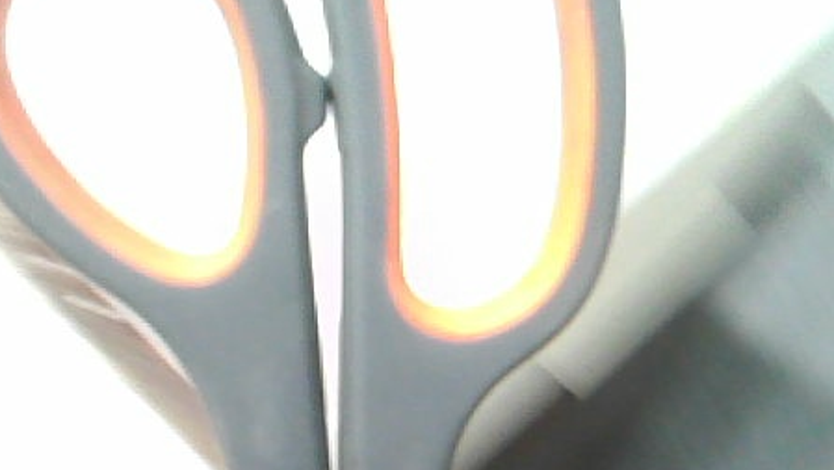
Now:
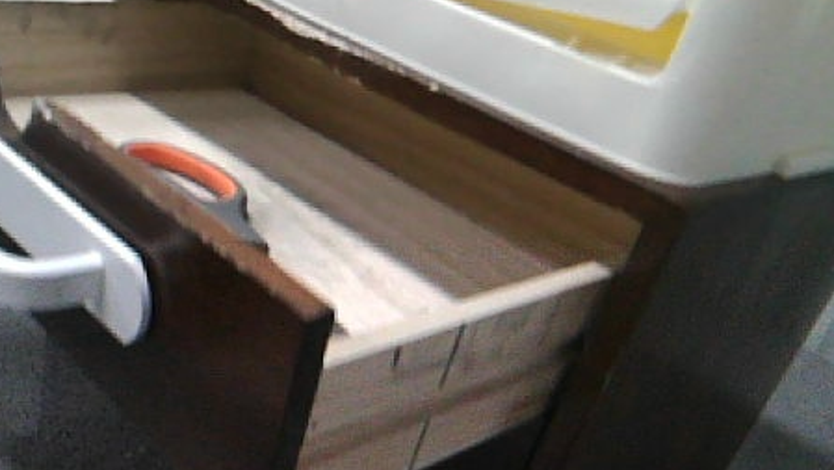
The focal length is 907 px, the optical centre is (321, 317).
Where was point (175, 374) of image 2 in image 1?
out of view
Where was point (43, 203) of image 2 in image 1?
out of view
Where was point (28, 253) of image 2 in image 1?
out of view
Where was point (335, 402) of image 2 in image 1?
out of view
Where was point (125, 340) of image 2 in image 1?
out of view
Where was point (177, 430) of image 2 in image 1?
out of view
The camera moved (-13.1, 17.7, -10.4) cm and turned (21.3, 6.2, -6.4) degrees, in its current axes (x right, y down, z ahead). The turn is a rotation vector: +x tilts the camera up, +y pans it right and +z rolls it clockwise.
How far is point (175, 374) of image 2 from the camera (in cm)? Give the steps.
In image 1: out of view, so can't triangulate
Depth ≈ 25.7 cm
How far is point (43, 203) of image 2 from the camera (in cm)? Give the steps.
In image 1: out of view, so can't triangulate
Depth ≈ 27.7 cm
